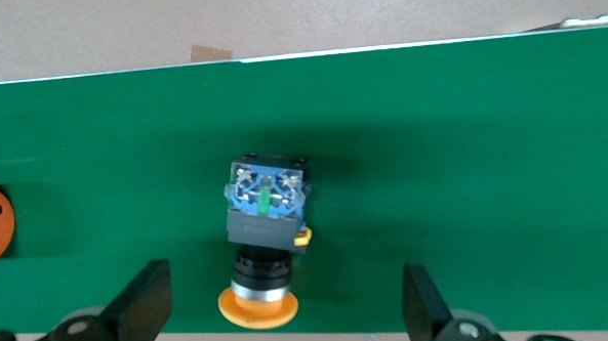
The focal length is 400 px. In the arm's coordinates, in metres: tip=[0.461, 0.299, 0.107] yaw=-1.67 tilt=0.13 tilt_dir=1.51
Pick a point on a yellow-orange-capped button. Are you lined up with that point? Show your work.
Yellow-orange-capped button: pixel (265, 236)
Where the gripper would land: (297, 255)
Gap right in the picture ≈ -0.013 m
Gap up in the picture ≈ 0.011 m
Picture right, in the arm's axes = (cos(yaw), sin(yaw)) = (cos(-1.67), sin(-1.67)) = (-0.099, -0.995)
Picture up, in the arm's axes = (-sin(yaw), cos(yaw)) = (0.995, -0.099)
Move = gap right · picture right + gap up · picture up = -0.013 · (-0.099, -0.995) + 0.011 · (0.995, -0.099) = (0.012, 0.012) m
New position = tip + move = (0.461, 0.299) + (0.012, 0.012) = (0.473, 0.311) m
Distance to move = √(0.012² + 0.012²) = 0.017 m
Lined up (within 0.02 m)? 0.017 < 0.02, so yes
